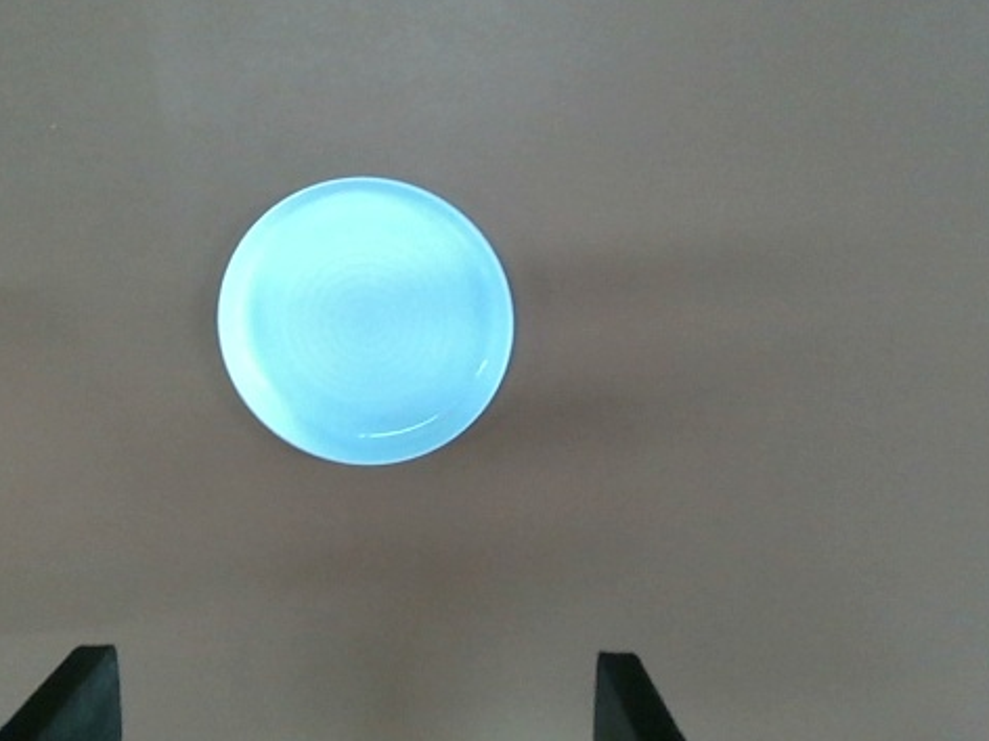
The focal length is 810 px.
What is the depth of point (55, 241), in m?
0.514
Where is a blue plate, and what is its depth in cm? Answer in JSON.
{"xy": [365, 304], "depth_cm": 51.6}
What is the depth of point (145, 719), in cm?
61.6
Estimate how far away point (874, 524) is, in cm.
55.5
